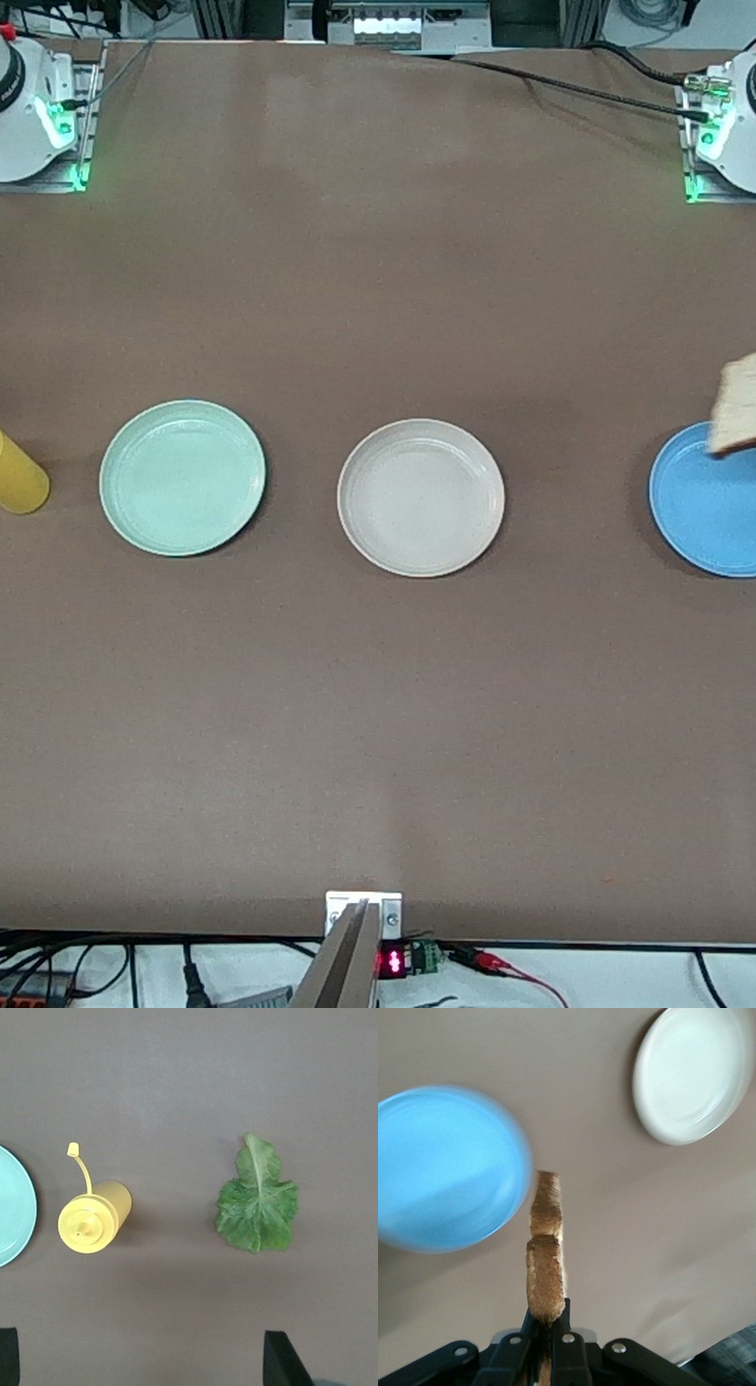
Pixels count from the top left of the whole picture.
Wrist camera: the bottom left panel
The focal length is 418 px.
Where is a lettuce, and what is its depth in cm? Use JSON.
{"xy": [255, 1202], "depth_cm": 58.8}
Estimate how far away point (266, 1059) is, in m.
0.577
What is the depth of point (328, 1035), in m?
0.570
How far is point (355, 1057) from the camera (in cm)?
57.3
